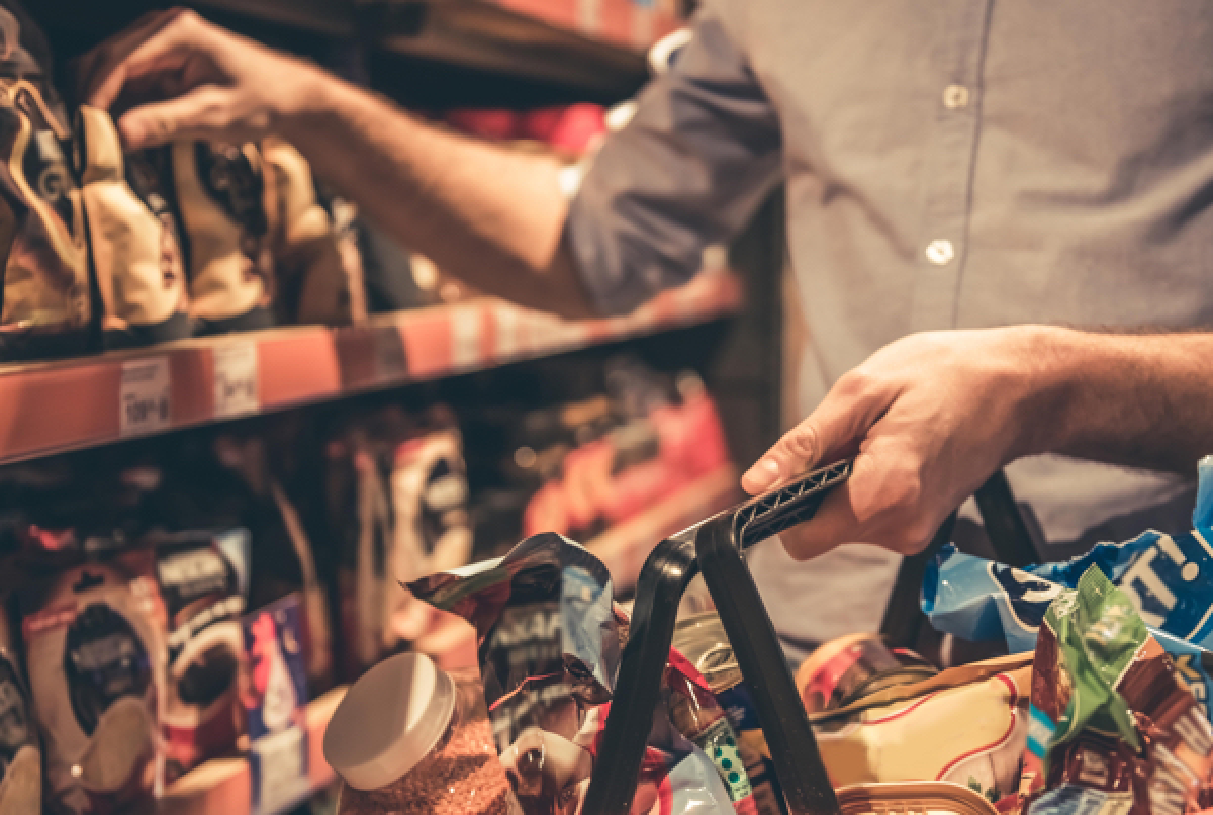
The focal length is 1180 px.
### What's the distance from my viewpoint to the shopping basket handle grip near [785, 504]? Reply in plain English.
It's roughly 49 cm from the lens.

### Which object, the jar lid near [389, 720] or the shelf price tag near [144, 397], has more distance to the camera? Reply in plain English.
Farther: the shelf price tag

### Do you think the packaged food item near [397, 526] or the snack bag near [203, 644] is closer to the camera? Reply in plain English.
The snack bag.

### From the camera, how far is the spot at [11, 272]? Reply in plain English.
About 63 cm from the camera.

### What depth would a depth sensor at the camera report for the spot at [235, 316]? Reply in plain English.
I'd say 79 cm.

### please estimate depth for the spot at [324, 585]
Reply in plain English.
Roughly 92 cm.

